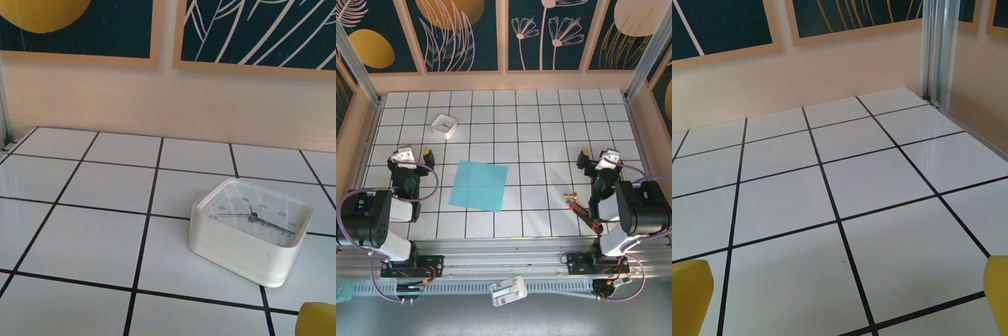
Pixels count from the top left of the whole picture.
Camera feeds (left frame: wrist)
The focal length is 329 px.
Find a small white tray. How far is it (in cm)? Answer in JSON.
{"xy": [250, 230], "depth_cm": 26.6}
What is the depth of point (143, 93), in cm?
47.0
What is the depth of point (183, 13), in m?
0.410
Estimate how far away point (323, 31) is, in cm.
39.6
